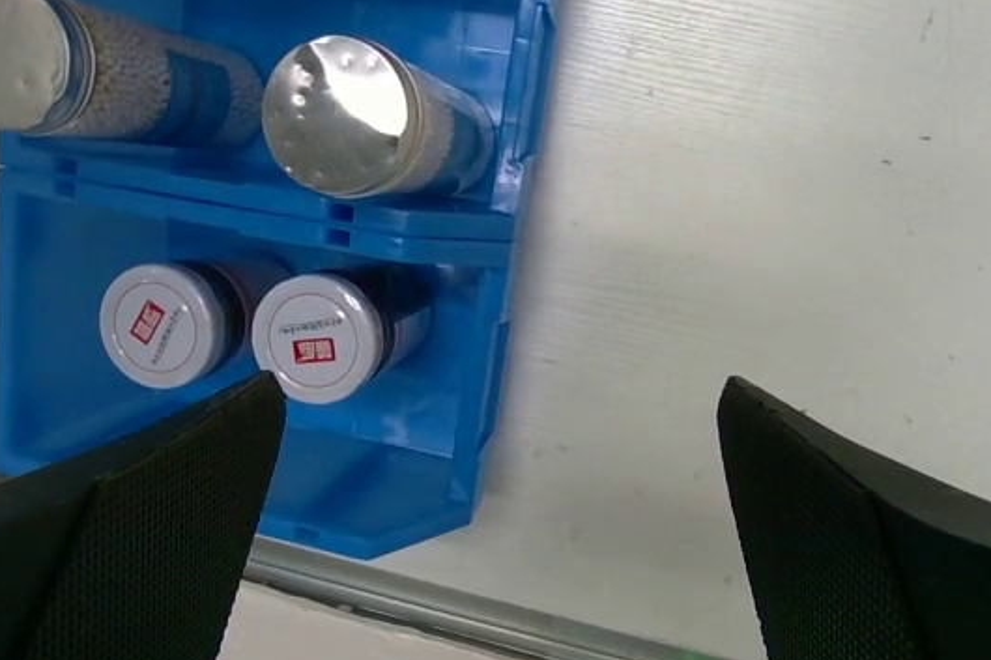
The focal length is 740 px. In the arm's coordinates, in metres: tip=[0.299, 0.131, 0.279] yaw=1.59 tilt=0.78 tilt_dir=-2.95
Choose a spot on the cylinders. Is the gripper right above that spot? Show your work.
Cylinders: at (358, 109)
Going straight down, the gripper lands at: (602, 278)
Error right in the picture ≈ -0.077 m
Error up in the picture ≈ 0.072 m
Picture right, in the arm's axes = (cos(yaw), sin(yaw)) = (cos(1.59), sin(1.59)) = (-0.019, 1.000)
Picture up, in the arm's axes = (-sin(yaw), cos(yaw)) = (-1.000, -0.019)
Move = error right * picture right + error up * picture up = -0.077 * (-0.019, 1.000) + 0.072 * (-1.000, -0.019) = (-0.071, -0.078) m
Goal = tip + move = (0.299, 0.131) + (-0.071, -0.078) = (0.228, 0.053) m
Length of the move = sqrt((-0.071)^2 + (-0.078)^2) = 0.105 m
Lined up (within 0.02 m)? 0.105 >= 0.02, so no
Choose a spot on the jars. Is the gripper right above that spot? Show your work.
Jars: at (315, 337)
Going straight down, the gripper lands at: (602, 278)
Error right in the picture ≈ -0.124 m
Error up in the picture ≈ -0.022 m
Picture right, in the arm's axes = (cos(yaw), sin(yaw)) = (cos(1.59), sin(1.59)) = (-0.019, 1.000)
Picture up, in the arm's axes = (-sin(yaw), cos(yaw)) = (-1.000, -0.019)
Move = error right * picture right + error up * picture up = -0.124 * (-0.019, 1.000) + (-0.022) * (-1.000, -0.019) = (0.024, -0.124) m
Goal = tip + move = (0.299, 0.131) + (0.024, -0.124) = (0.323, 0.007) m
Length of the move = sqrt(0.024^2 + (-0.124)^2) = 0.126 m
Lined up (within 0.02 m)? 0.126 >= 0.02, so no
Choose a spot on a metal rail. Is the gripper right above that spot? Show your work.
Metal rail: at (642, 651)
Going straight down, the gripper lands at: (602, 278)
Error right in the picture ≈ 0.029 m
Error up in the picture ≈ -0.229 m
Picture right, in the arm's axes = (cos(yaw), sin(yaw)) = (cos(1.59), sin(1.59)) = (-0.019, 1.000)
Picture up, in the arm's axes = (-sin(yaw), cos(yaw)) = (-1.000, -0.019)
Move = error right * picture right + error up * picture up = 0.029 * (-0.019, 1.000) + (-0.229) * (-1.000, -0.019) = (0.228, 0.033) m
Goal = tip + move = (0.299, 0.131) + (0.228, 0.033) = (0.527, 0.164) m
Length of the move = sqrt(0.228^2 + 0.033^2) = 0.230 m
Lined up (within 0.02 m)? 0.230 >= 0.02, so no
